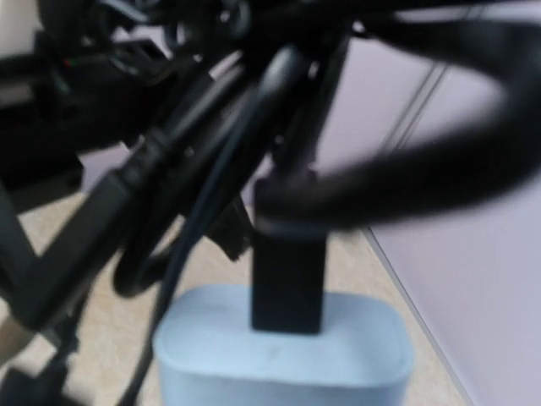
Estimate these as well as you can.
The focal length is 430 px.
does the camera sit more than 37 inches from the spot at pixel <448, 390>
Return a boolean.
false
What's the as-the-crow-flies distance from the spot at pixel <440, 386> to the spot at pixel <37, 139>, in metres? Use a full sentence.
In the real scene, the spot at pixel <440, 386> and the spot at pixel <37, 139> are separated by 0.69 metres, point to point.
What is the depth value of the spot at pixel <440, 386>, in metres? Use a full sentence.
The camera is separated from the spot at pixel <440, 386> by 0.64 metres.
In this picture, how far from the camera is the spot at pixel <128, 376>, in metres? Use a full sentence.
The camera is separated from the spot at pixel <128, 376> by 0.47 metres.
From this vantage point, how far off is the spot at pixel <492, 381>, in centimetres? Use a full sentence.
The spot at pixel <492, 381> lies at roughly 63 centimetres from the camera.
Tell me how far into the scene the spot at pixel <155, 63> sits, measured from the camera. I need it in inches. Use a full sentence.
The z-distance from the camera to the spot at pixel <155, 63> is 7 inches.
